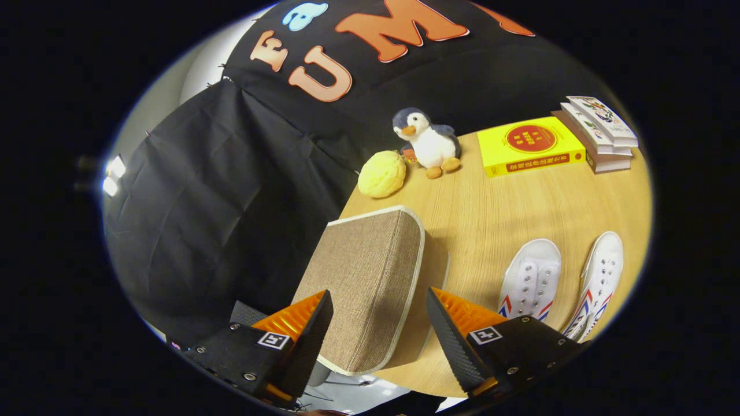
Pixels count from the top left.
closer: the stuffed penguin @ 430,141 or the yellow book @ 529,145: the yellow book
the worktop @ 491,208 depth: 33.5 centimetres
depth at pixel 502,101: 40.8 centimetres
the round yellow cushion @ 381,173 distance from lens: 54.3 centimetres
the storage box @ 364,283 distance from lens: 21.4 centimetres
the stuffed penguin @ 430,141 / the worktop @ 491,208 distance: 25.3 centimetres
